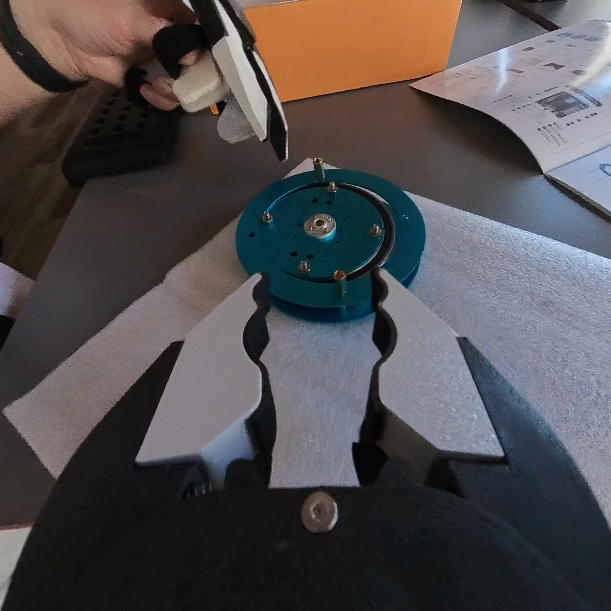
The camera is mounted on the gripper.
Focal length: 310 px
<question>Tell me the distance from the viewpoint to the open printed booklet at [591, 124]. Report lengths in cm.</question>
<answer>about 25.0 centimeters</answer>
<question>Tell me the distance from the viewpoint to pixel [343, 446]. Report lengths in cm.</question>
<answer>about 14.9 centimeters</answer>
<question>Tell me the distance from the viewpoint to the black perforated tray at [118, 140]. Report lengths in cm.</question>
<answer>about 31.7 centimeters</answer>
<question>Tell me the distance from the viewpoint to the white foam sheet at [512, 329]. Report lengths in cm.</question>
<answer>about 16.8 centimeters</answer>
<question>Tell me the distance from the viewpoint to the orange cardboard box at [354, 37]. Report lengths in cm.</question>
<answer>about 31.3 centimeters</answer>
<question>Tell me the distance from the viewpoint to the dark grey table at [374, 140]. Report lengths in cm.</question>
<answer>about 29.6 centimeters</answer>
